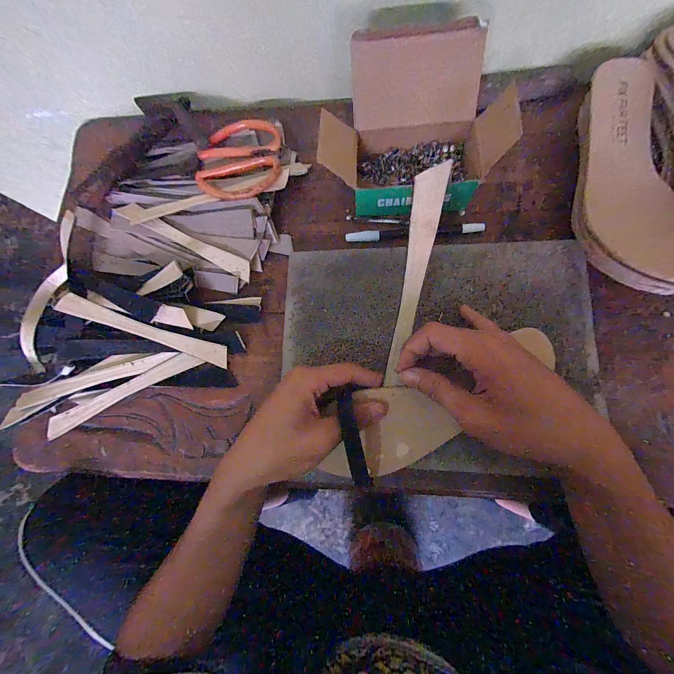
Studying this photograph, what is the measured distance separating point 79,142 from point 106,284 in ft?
0.76

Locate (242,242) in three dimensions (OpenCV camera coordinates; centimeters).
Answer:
(-10.2, -10.2, 31.7)

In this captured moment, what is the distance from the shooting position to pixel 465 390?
202 mm

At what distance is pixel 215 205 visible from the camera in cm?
31.9

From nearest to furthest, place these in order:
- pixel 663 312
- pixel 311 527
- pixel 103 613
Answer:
pixel 663 312
pixel 103 613
pixel 311 527

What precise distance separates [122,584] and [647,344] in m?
0.61

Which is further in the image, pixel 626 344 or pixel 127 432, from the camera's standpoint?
pixel 127 432

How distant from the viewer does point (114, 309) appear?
0.30 m

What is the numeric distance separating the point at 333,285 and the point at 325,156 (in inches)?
4.68

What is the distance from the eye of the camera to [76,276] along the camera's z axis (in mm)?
324

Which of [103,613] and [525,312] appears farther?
[103,613]

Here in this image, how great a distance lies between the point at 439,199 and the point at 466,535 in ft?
2.27

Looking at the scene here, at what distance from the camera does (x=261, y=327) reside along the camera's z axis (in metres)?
0.32

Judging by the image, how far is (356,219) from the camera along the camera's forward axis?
1.079 ft

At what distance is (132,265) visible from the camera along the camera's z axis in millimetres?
341

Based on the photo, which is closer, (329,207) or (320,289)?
(320,289)

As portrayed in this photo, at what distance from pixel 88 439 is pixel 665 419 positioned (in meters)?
0.57

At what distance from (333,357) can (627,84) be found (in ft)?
1.27

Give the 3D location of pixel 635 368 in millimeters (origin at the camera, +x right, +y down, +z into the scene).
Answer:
(283, 30, 279)

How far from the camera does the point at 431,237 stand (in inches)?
7.70

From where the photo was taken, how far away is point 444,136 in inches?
12.09

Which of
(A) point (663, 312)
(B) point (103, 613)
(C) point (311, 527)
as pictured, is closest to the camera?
(A) point (663, 312)

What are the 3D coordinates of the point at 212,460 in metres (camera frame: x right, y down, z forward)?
(-0.131, 0.130, 0.308)
